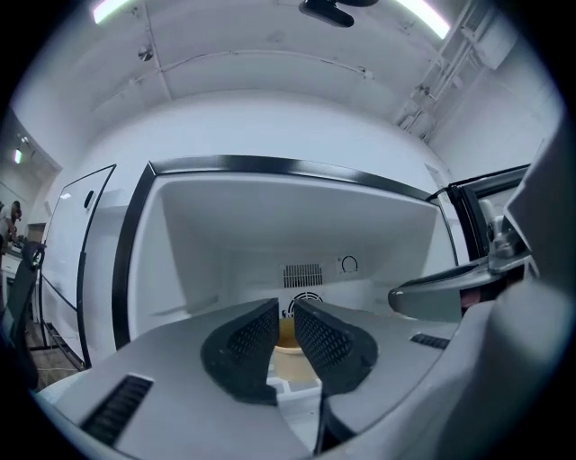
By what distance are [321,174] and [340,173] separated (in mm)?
21

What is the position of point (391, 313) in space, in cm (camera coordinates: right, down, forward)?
(22.9, 18.6, 23.1)

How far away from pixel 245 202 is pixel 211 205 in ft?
0.108

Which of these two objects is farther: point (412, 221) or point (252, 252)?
point (252, 252)

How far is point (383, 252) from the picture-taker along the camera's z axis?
0.274m

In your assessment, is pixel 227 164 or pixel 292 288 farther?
pixel 292 288

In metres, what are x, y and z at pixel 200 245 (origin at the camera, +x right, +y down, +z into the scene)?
(-0.120, 0.021, 0.166)

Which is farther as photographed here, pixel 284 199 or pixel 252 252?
pixel 252 252

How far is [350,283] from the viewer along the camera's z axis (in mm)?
304

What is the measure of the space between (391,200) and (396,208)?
0.025 m

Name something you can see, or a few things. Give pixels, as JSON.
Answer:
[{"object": "container", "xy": [286, 340]}]

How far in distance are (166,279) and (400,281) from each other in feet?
1.213

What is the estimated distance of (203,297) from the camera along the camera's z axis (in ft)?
0.562

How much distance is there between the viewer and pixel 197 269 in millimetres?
159

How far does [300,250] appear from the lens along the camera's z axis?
310 mm

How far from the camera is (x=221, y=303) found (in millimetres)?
238

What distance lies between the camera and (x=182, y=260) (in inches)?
4.94

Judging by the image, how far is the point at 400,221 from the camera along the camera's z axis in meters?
0.179
